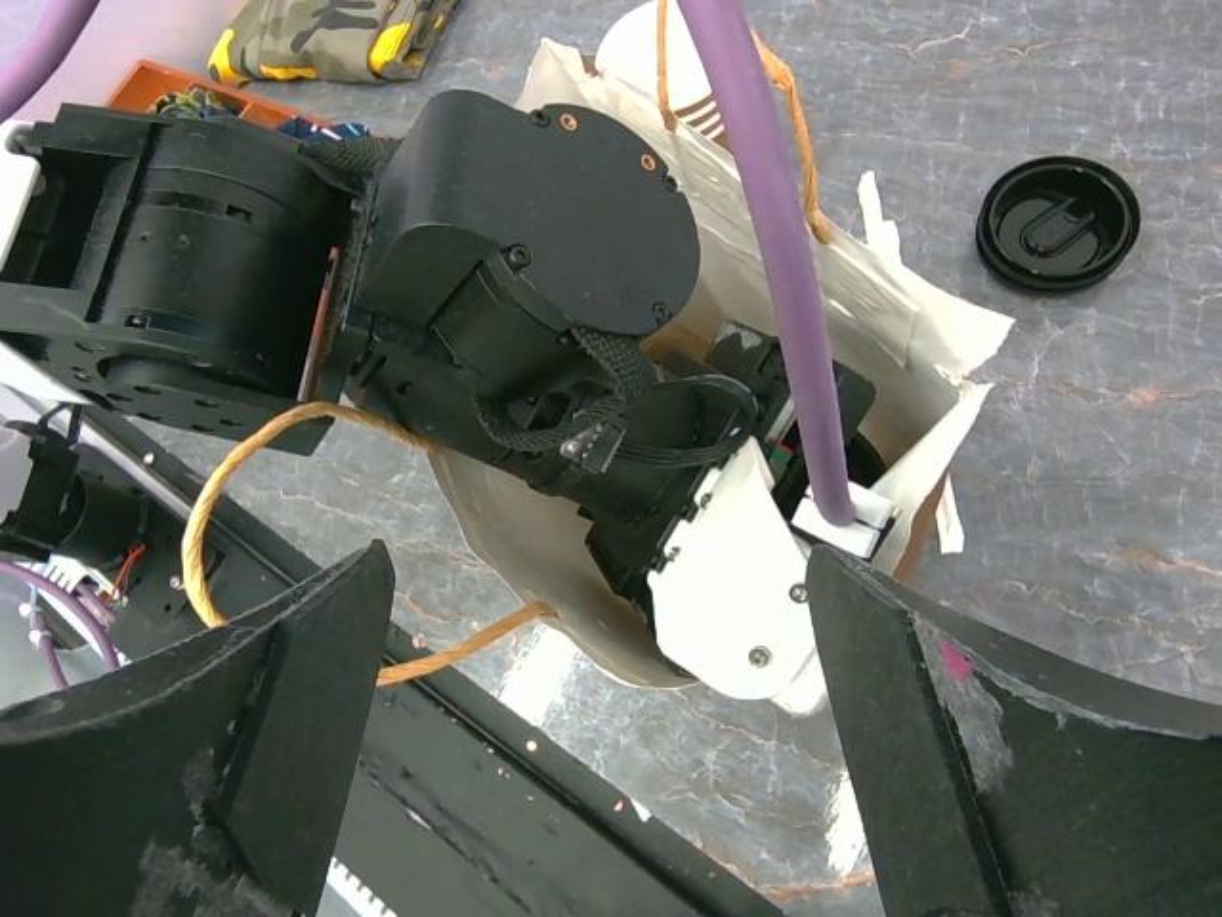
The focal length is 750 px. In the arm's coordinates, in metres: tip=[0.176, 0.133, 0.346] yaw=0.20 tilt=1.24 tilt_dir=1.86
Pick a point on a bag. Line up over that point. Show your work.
Bag: pixel (909, 335)
Going straight down, the gripper lands at: (745, 681)
Error right in the image ≈ 0.081 m
Error up in the image ≈ 0.090 m
Image right, in the arm's axes = (cos(yaw), sin(yaw)) = (cos(0.20), sin(0.20)) = (0.980, 0.199)
Image up, in the arm's axes = (-sin(yaw), cos(yaw)) = (-0.199, 0.980)
Move = error right · image right + error up · image up = 0.081 · (0.980, 0.199) + 0.090 · (-0.199, 0.980) = (0.061, 0.104) m
New position = tip + move = (0.176, 0.133) + (0.061, 0.104) = (0.237, 0.237) m
Length of the move = √(0.061² + 0.104²) = 0.121 m
Lined up already (within 0.02 m)? 0.121 ≥ 0.02, so no
